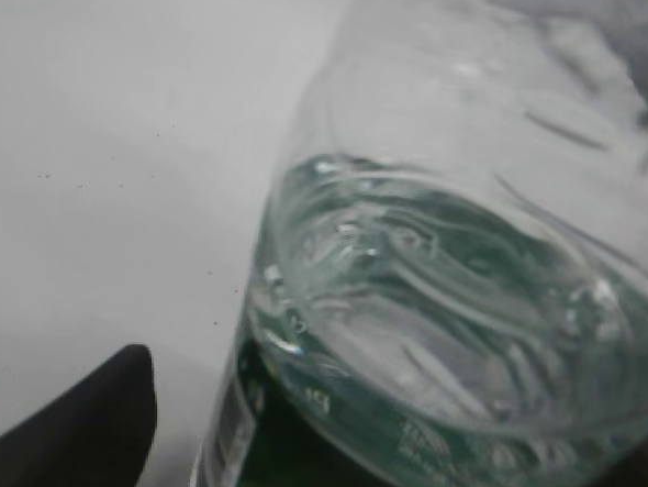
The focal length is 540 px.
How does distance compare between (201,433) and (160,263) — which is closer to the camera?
(201,433)

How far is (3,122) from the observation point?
20.8cm

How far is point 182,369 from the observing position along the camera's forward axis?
15.2cm

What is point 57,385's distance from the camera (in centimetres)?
14.0

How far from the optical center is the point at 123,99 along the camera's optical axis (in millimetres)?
245

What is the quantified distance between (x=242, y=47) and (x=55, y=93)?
0.401 feet

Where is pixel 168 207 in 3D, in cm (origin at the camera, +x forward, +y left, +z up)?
(19.9, 5.7, 1.3)

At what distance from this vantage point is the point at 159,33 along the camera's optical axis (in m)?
0.305

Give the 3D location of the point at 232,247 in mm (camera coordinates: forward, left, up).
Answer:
(192, 33, -2)

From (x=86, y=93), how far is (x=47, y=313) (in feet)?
0.408

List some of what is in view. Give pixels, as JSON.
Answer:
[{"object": "bottle", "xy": [460, 307]}]

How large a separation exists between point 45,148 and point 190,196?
0.057 meters

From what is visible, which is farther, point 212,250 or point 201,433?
point 212,250

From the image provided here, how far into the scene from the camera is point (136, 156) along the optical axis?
216 millimetres

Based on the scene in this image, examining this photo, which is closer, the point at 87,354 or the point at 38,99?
the point at 87,354

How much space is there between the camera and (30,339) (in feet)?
0.482

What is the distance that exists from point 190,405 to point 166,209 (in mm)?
79

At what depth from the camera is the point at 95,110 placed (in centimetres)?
23.2
